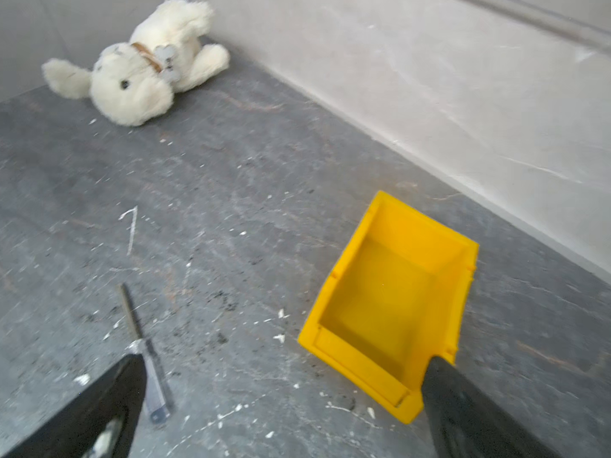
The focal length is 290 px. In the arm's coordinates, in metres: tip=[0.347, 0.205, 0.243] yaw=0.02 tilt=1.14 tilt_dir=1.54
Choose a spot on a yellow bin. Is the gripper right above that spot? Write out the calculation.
Yellow bin: pixel (383, 319)
Where the gripper would land: (269, 421)
Gap right in the image ≈ 0.129 m
Gap up in the image ≈ 0.091 m
Image right, in the arm's axes = (cos(yaw), sin(yaw)) = (cos(0.02), sin(0.02)) = (1.000, 0.020)
Image up, in the arm's axes = (-sin(yaw), cos(yaw)) = (-0.020, 1.000)
Move = gap right × image right + gap up × image up = 0.129 × (1.000, 0.020) + 0.091 × (-0.020, 1.000) = (0.127, 0.094) m
New position = tip + move = (0.347, 0.205) + (0.127, 0.094) = (0.474, 0.299) m
Distance to move = √(0.127² + 0.094²) = 0.158 m
Lined up (within 0.02 m)? 0.158 ≥ 0.02, so no
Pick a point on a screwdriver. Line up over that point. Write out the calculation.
Screwdriver: pixel (153, 403)
Where the gripper would land: (269, 421)
Gap right in the image ≈ -0.111 m
Gap up in the image ≈ 0.011 m
Image right, in the arm's axes = (cos(yaw), sin(yaw)) = (cos(0.02), sin(0.02)) = (1.000, 0.020)
Image up, in the arm's axes = (-sin(yaw), cos(yaw)) = (-0.020, 1.000)
Move = gap right × image right + gap up × image up = -0.111 × (1.000, 0.020) + 0.011 × (-0.020, 1.000) = (-0.111, 0.009) m
New position = tip + move = (0.347, 0.205) + (-0.111, 0.009) = (0.236, 0.214) m
Distance to move = √((-0.111)² + 0.009²) = 0.111 m
Lined up before moving (within 0.02 m)? 0.111 ≥ 0.02, so no
